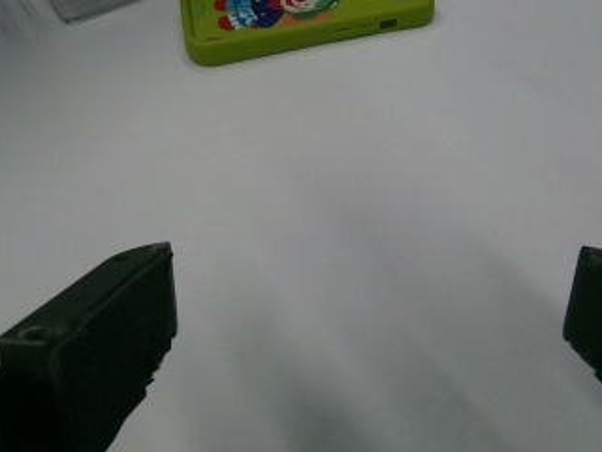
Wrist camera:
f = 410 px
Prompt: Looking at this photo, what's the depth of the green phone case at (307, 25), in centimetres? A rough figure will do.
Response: ~23cm.

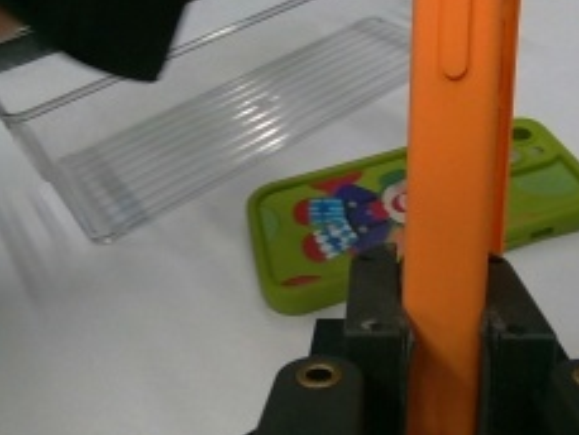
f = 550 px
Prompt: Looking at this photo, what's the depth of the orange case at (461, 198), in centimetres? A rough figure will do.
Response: ~7cm.

